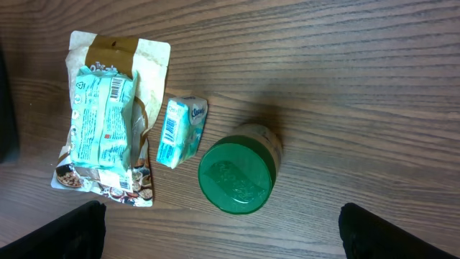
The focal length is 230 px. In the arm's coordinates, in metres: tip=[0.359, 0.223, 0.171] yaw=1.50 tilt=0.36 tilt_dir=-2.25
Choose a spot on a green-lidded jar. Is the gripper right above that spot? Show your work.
Green-lidded jar: pixel (238, 168)
Spot straight below the gripper: (275, 126)
Error right in the image ≈ -0.020 m
Error up in the image ≈ -0.020 m
Image right, in the arm's axes = (cos(yaw), sin(yaw)) = (cos(1.50), sin(1.50)) = (0.071, 0.997)
Image up, in the arm's axes = (-sin(yaw), cos(yaw)) = (-0.997, 0.071)
Move = error right × image right + error up × image up = -0.020 × (0.071, 0.997) + (-0.020) × (-0.997, 0.071) = (0.019, -0.021) m
New position = tip + move = (0.359, 0.223) + (0.019, -0.021) = (0.378, 0.202) m
Length of the move = √(0.019² + (-0.021)²) = 0.028 m
Lined up (within 0.02 m)? 0.028 ≥ 0.02, so no
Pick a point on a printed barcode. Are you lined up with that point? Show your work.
Printed barcode: pixel (117, 81)
Spot straight below the gripper: (275, 126)
Error right in the image ≈ -0.185 m
Error up in the image ≈ 0.046 m
Image right, in the arm's axes = (cos(yaw), sin(yaw)) = (cos(1.50), sin(1.50)) = (0.071, 0.997)
Image up, in the arm's axes = (-sin(yaw), cos(yaw)) = (-0.997, 0.071)
Move = error right × image right + error up × image up = -0.185 × (0.071, 0.997) + 0.046 × (-0.997, 0.071) = (-0.059, -0.181) m
New position = tip + move = (0.359, 0.223) + (-0.059, -0.181) = (0.300, 0.042) m
Length of the move = √((-0.059)² + (-0.181)²) = 0.190 m
Lined up (within 0.02 m)? 0.190 ≥ 0.02, so no
